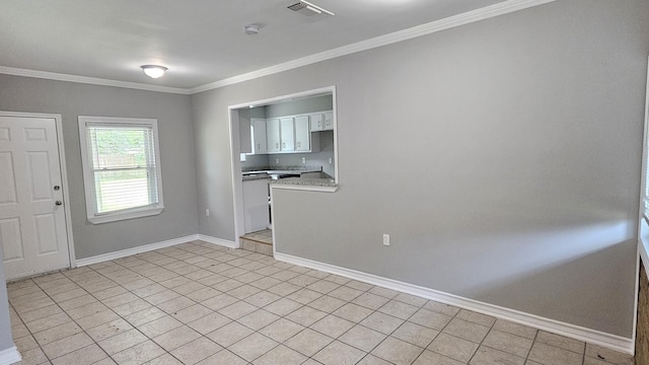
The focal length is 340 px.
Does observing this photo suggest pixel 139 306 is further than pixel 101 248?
No

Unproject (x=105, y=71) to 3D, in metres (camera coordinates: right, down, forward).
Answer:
(-2.72, -1.38, 4.18)

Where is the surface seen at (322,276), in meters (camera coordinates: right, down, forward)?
(-0.02, 1.08, 3.86)

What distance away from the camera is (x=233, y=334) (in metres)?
2.68

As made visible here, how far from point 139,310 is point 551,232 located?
11.8ft

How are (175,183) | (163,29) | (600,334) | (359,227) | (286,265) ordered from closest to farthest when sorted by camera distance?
(600,334)
(163,29)
(359,227)
(286,265)
(175,183)

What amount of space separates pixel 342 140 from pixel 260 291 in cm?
182

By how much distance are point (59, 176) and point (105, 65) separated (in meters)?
1.59

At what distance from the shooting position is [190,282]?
3814 mm

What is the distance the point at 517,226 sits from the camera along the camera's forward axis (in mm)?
2652

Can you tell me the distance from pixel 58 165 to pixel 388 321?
4401mm

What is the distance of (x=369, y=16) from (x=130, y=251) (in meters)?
4.60

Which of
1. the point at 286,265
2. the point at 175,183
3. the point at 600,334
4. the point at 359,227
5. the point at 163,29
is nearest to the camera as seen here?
the point at 600,334

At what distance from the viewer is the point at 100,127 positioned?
4.65 meters

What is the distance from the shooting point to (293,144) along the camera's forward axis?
6.71 metres

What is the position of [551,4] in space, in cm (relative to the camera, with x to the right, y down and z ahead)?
(161, -127, 239)

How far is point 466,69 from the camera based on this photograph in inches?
110

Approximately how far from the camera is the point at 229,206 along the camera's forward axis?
516cm

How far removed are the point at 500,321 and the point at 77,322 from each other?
3.59m

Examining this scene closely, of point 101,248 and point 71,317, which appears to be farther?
point 101,248

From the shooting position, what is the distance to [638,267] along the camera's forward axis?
2188 mm

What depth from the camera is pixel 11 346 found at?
7.92 ft

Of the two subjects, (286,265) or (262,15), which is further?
(286,265)
